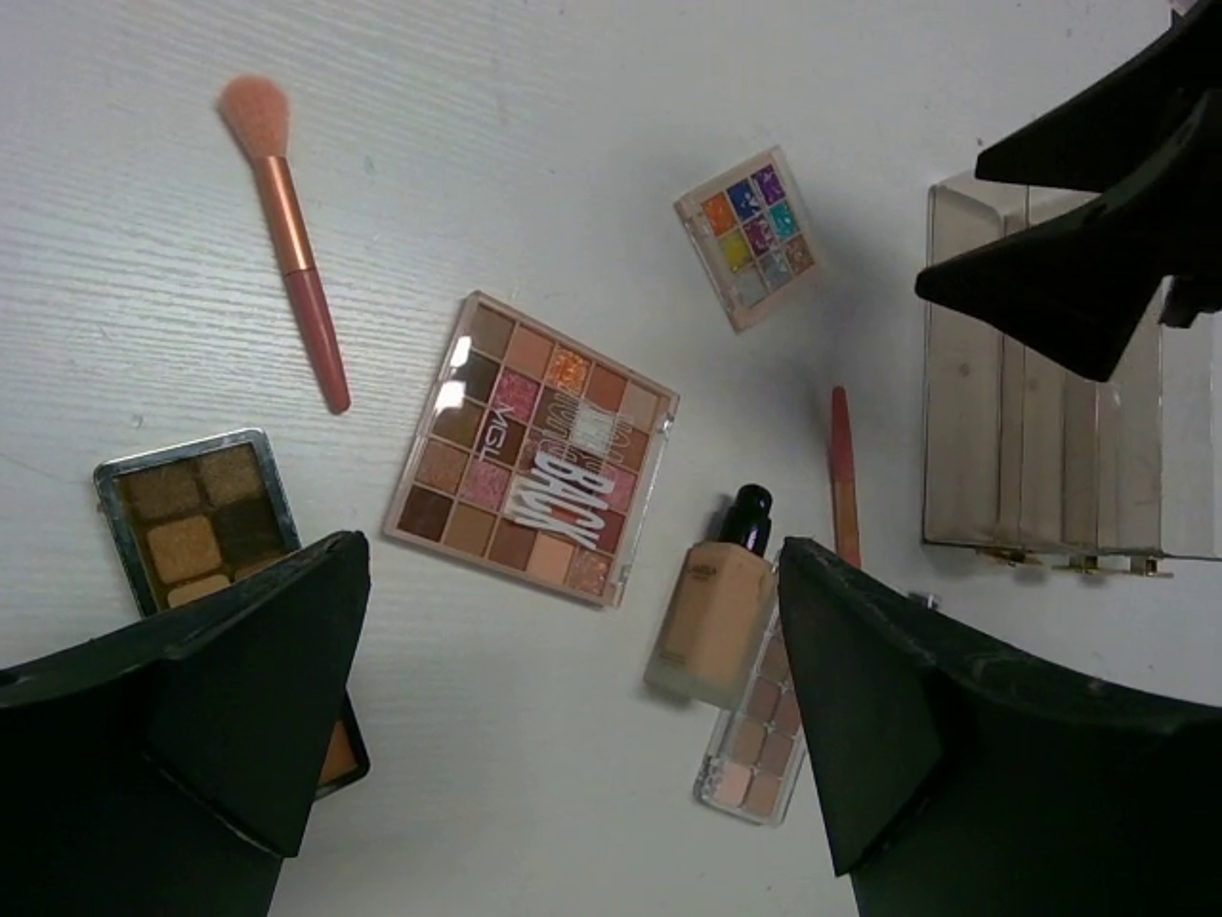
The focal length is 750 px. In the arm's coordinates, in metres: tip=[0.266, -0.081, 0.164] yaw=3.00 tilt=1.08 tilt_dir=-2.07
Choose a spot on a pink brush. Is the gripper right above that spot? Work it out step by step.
Pink brush: pixel (287, 230)
Where the gripper would land: (363, 541)
Offset right in the image ≈ -0.032 m
Offset up in the image ≈ 0.107 m
Image right, in the arm's axes = (cos(yaw), sin(yaw)) = (cos(3.00), sin(3.00)) = (-0.990, 0.141)
Image up, in the arm's axes = (-sin(yaw), cos(yaw)) = (-0.141, -0.990)
Move = offset right × image right + offset up × image up = -0.032 × (-0.990, 0.141) + 0.107 × (-0.141, -0.990) = (0.017, -0.110) m
New position = tip + move = (0.266, -0.081) + (0.017, -0.110) = (0.283, -0.191) m
Distance to move = √(0.017² + (-0.110)²) = 0.111 m
Lined up (within 0.02 m)? 0.111 ≥ 0.02, so no
